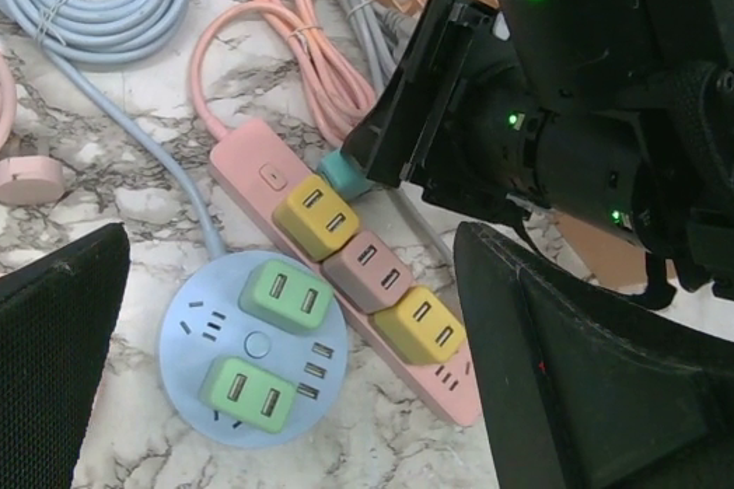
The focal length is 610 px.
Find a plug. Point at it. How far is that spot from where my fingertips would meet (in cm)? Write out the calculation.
Where the fingertips would meet: at (291, 236), depth ≈ 14.9 cm
Plug: at (420, 327), depth ≈ 32.5 cm
Forward = object depth − fingertip depth = 32.5 − 14.9 = 17.6 cm
Right of the fingertips ≈ 6.1 cm
Down from the fingertips ≈ 7.1 cm
Total distance = √(forward² + right² + down²) = √(17.6² + 6.1² + 7.1²) = 19.9 cm
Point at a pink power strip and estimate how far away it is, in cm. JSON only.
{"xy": [259, 167], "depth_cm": 37.5}
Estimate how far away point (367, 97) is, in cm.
42.5
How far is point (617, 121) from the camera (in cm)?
19.9
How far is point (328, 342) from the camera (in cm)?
35.3
